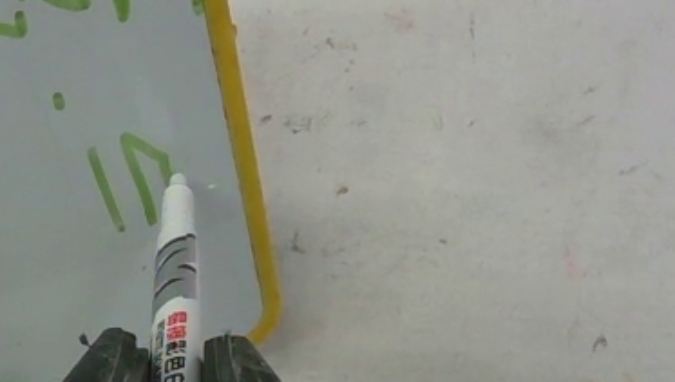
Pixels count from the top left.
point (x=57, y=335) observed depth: 9.2 in
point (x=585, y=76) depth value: 13.7 in
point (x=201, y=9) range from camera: 7.4 in
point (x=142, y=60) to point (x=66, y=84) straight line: 0.8 in
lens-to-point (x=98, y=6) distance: 7.1 in
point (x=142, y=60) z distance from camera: 7.5 in
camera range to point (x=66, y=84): 7.4 in
